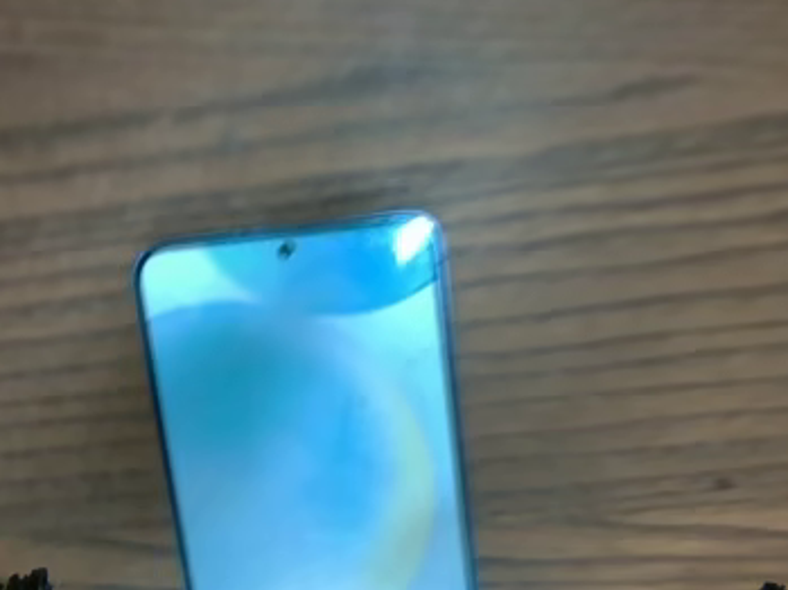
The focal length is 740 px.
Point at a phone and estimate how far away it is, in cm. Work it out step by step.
Pixel: (317, 482)
Endpoints: (177, 521), (464, 490)
Apparent size = sqrt((464 - 177)^2 + (521 - 490)^2) = 289 px
Physical size: about 7.4 cm
Distance from the camera = focal length * physical size / apparent size = 740 * 7.4 / 289 = 18.9 cm
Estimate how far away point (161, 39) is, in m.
0.18
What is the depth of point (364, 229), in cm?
17.9
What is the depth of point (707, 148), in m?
0.19
